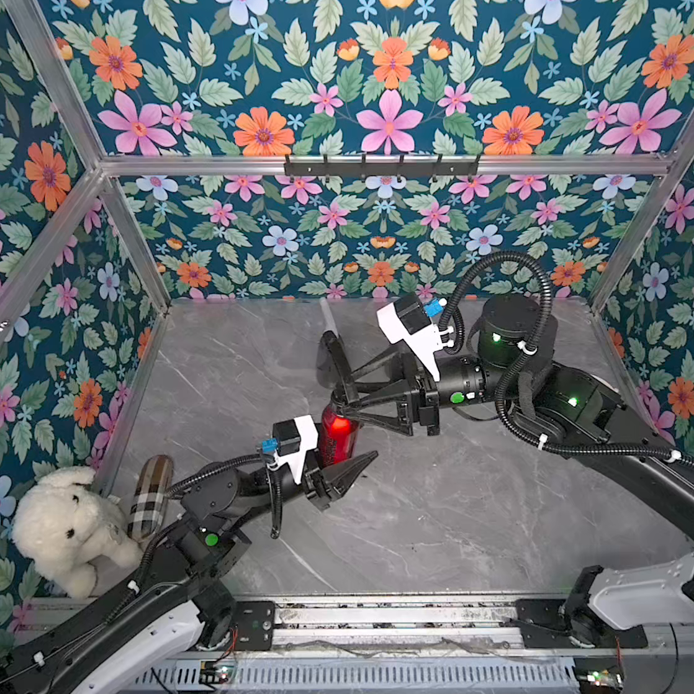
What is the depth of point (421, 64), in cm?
81.4
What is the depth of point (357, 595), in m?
0.797
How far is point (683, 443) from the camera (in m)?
0.959
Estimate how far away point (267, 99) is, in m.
0.856
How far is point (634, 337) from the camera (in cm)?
112.4
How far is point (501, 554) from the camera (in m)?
0.827
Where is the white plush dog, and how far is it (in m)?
(64, 527), 0.678 m
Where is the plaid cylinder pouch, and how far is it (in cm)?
(148, 506), 84.8 cm
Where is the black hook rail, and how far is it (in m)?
(439, 169), 0.939 m
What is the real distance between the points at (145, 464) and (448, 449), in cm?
62.4
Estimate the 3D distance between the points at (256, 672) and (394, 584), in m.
0.258
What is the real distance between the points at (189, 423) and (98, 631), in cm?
56.0
